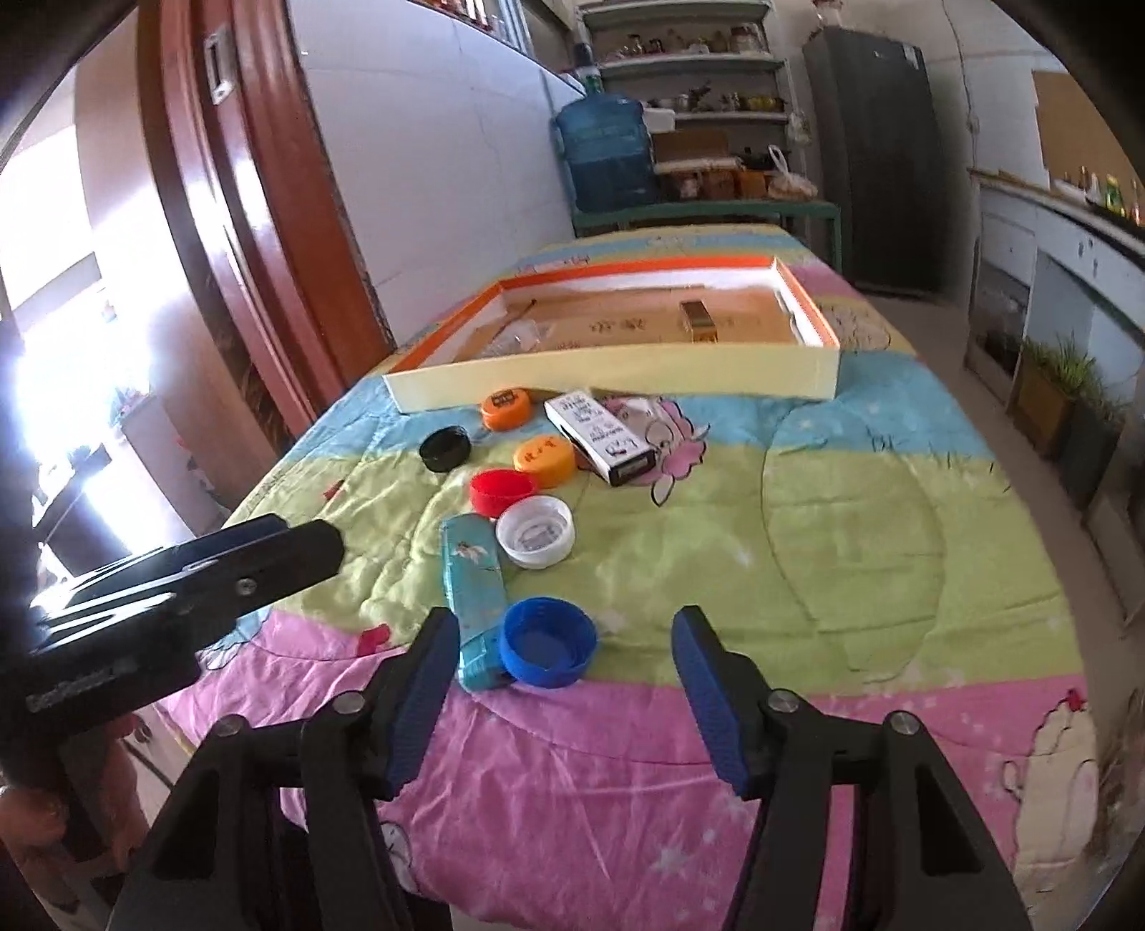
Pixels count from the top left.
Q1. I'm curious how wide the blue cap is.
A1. 0.030 m

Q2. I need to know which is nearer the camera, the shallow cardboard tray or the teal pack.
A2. the teal pack

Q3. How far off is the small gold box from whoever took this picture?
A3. 0.280 m

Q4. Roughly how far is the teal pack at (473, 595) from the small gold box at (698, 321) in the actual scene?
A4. 0.238 m

